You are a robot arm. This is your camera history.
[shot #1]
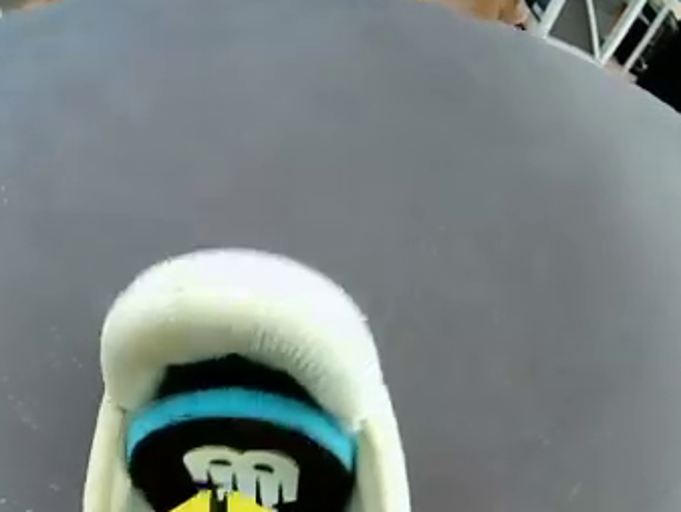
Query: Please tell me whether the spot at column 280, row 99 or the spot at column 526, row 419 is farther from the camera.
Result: That would be the spot at column 280, row 99.
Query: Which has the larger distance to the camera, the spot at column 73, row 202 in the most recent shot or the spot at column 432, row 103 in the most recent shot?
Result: That's the spot at column 432, row 103 in the most recent shot.
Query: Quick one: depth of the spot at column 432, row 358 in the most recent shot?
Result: It's roughly 0.186 m from the lens.
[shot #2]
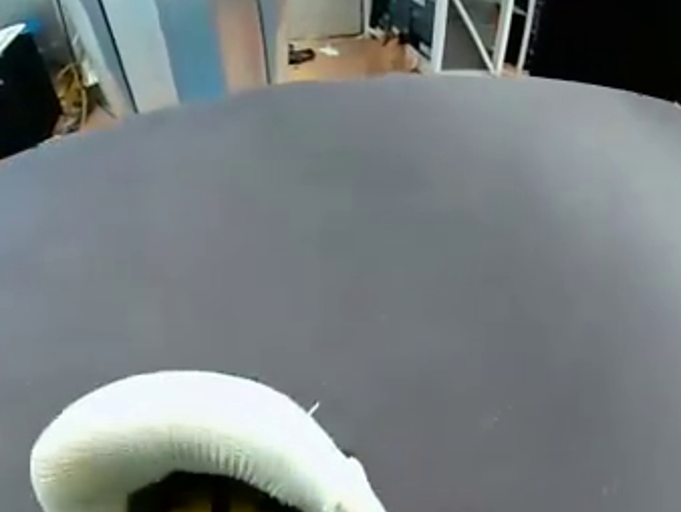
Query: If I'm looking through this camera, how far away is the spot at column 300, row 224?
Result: Its depth is about 0.241 m.
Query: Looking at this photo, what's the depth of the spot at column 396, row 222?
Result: Maybe 0.248 m.
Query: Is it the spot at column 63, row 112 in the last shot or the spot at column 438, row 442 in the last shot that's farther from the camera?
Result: The spot at column 63, row 112 in the last shot is further away.
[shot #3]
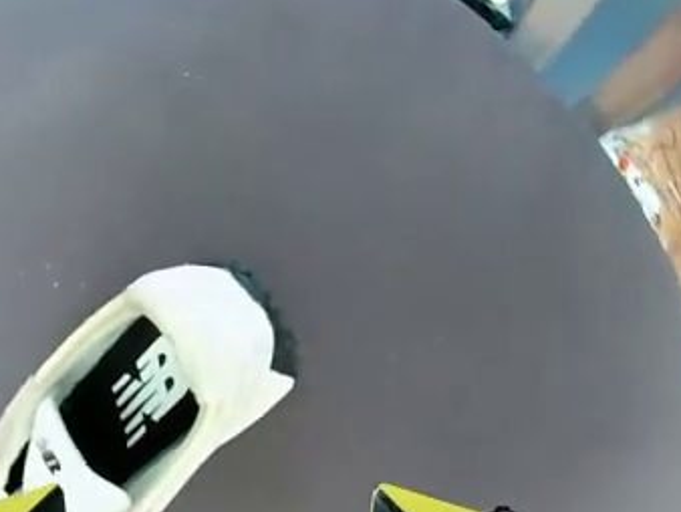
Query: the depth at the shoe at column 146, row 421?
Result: Depth: 0.181 m.
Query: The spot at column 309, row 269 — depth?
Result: It's about 0.249 m away.
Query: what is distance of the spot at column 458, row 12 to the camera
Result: Roughly 0.310 m from the viewpoint.
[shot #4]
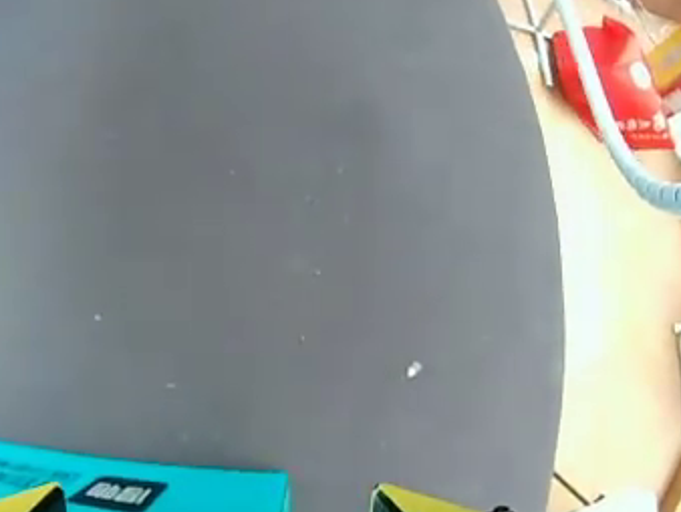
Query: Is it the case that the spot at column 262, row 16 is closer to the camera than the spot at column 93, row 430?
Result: No.
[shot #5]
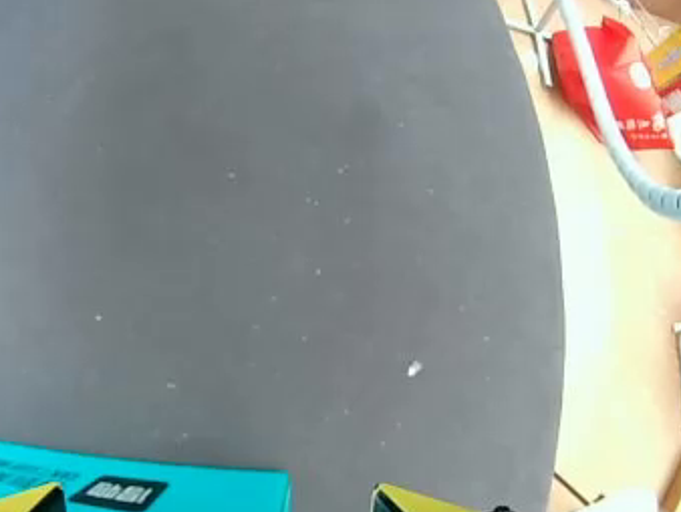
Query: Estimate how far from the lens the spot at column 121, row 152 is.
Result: I'd estimate 0.325 m.
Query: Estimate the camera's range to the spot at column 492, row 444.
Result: It's roughly 0.308 m from the lens.
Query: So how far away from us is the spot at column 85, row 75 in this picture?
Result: The depth is 0.336 m.
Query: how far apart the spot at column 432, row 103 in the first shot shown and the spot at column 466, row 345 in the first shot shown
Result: Just about 0.150 m.
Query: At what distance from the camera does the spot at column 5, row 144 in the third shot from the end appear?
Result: About 0.239 m.
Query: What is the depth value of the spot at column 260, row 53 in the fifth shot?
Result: Depth: 0.346 m.
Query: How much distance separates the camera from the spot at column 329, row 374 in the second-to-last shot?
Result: Estimated at 0.307 m.
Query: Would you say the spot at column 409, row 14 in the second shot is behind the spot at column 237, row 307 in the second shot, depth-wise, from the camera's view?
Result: Yes.
